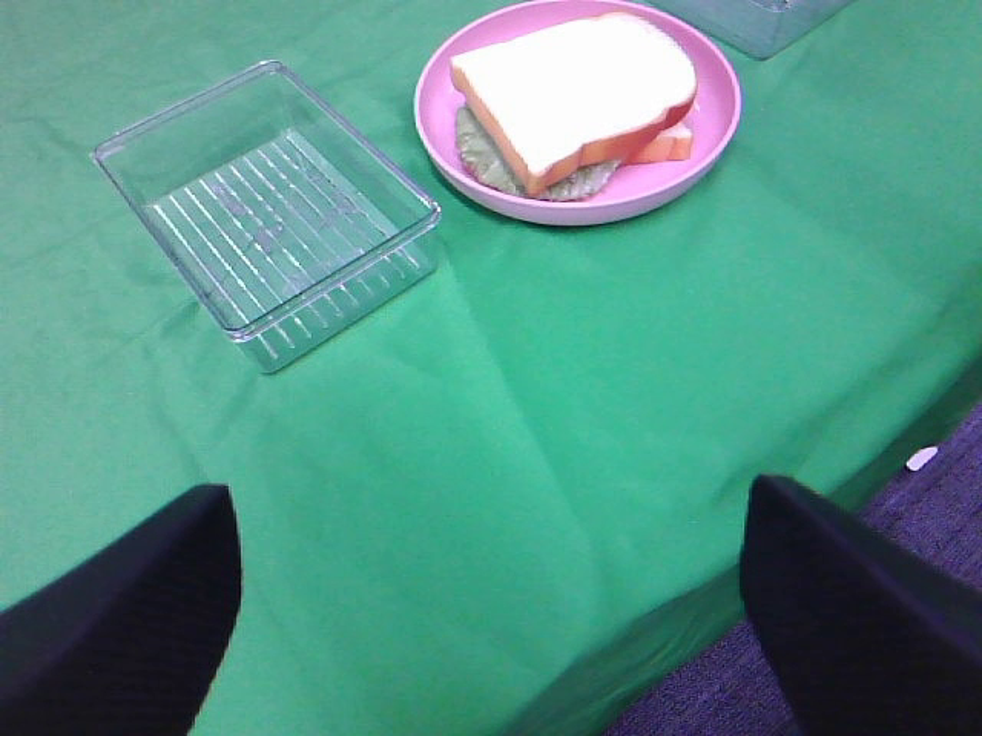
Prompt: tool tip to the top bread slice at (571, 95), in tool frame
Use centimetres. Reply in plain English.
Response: Should be 5.8 centimetres right, 4.3 centimetres up and 39.7 centimetres forward.

